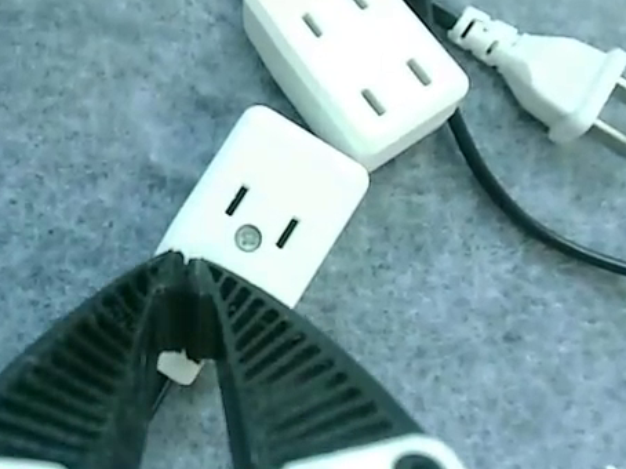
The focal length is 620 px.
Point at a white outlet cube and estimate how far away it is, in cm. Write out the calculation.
Position in the image: (262, 200)
Endpoints: (230, 270), (313, 135)
Size in pixels = √((313 - 230)² + (270 - 135)²) = 158 px
Physical size ≈ 3.0 cm
Depth = focal length · physical size / size in pixels = 620 · 3.0 / 158 = 11.8 cm
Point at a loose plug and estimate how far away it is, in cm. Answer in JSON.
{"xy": [554, 83], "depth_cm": 14.1}
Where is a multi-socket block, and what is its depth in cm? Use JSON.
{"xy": [353, 50], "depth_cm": 12.8}
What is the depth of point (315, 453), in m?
0.079
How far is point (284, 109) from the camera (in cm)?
14.4
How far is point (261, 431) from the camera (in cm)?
8.2
